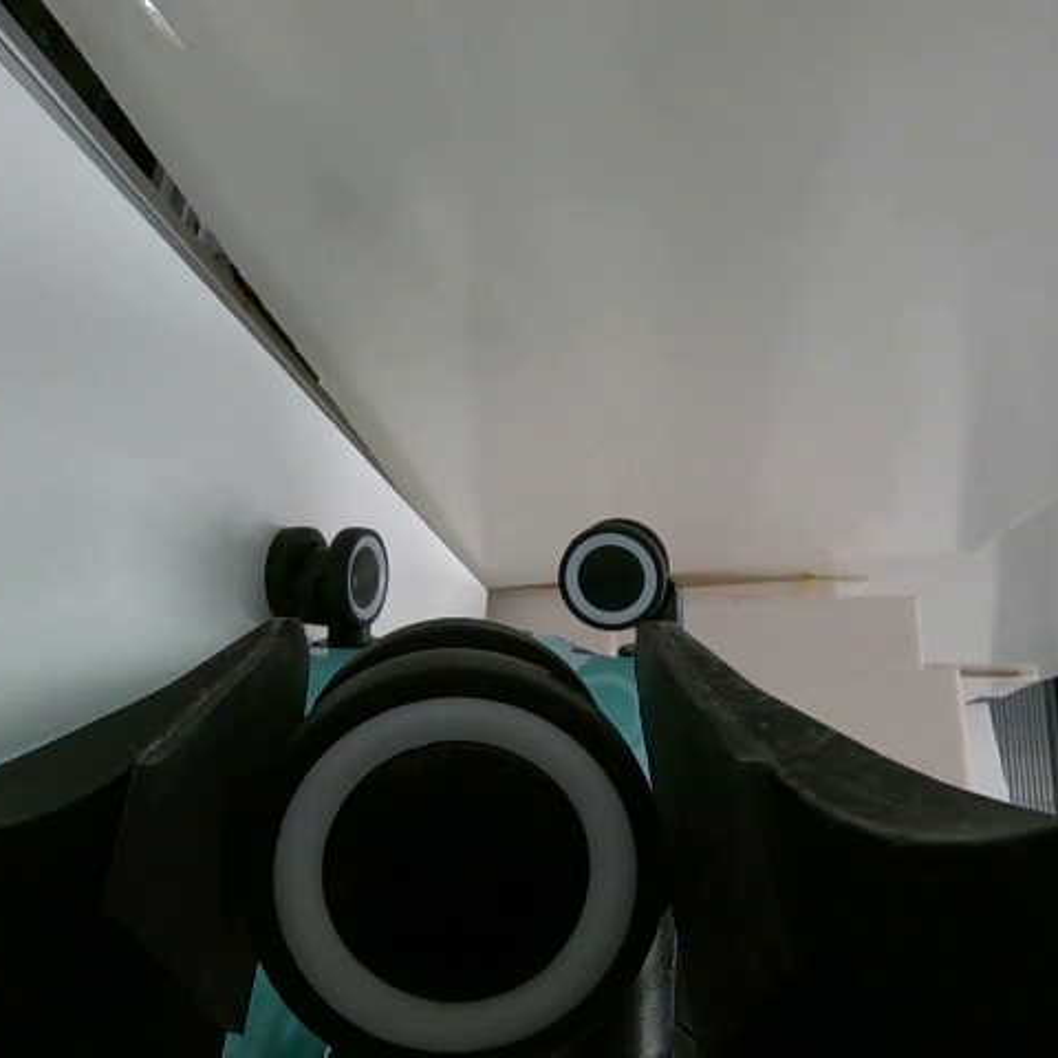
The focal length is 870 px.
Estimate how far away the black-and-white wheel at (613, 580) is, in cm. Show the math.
Actual size ≈ 5.4 cm
Endpoints: (613, 521), (613, 629)
Size in pixels = 629 - 521 = 108 px
Distance = focal length * actual size / size in pixels = 870 * 5.4 / 108 = 43.5 cm
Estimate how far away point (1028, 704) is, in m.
3.938
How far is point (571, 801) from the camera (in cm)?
10.3
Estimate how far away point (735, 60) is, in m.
0.297
